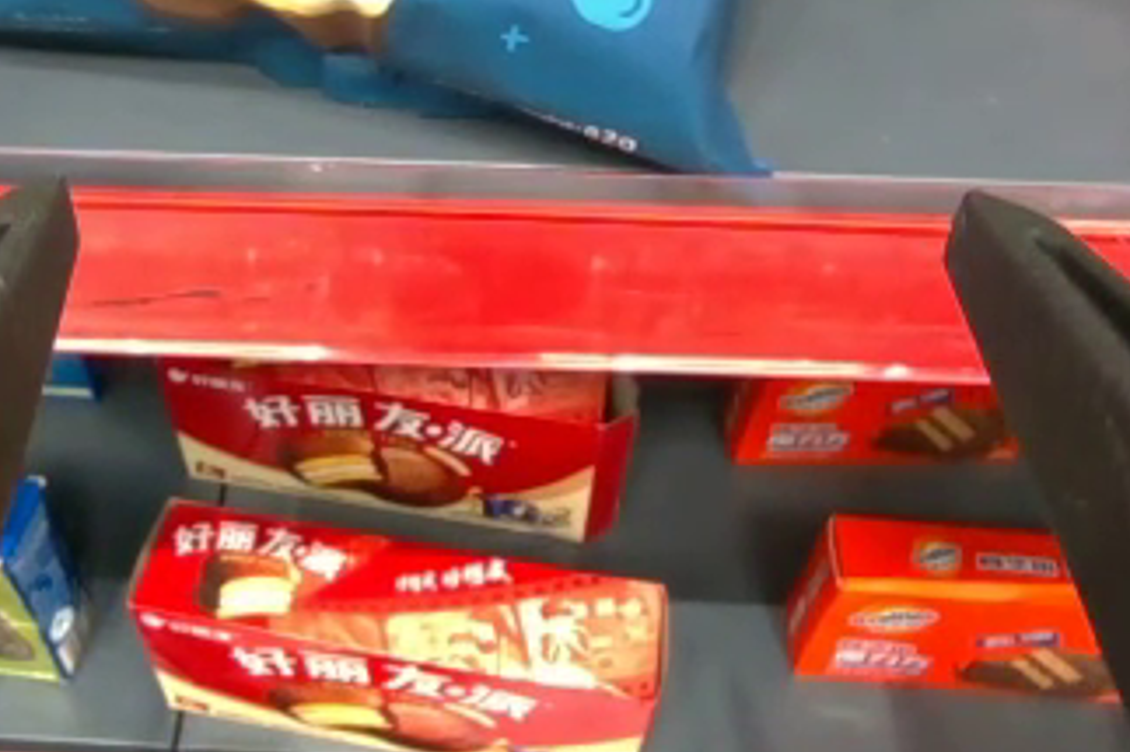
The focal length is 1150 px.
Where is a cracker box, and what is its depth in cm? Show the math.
Position in the image: (449, 655)
Endpoints: (131, 600), (654, 692)
Size in pixels = √((654 - 131)² + (692 - 600)²) = 531 px
Physical size ≈ 22.5 cm
Depth = focal length · physical size / size in pixels = 1150 · 22.5 / 531 = 48.7 cm
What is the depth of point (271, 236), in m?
0.249
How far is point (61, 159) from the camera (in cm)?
25.5
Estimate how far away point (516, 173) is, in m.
0.248
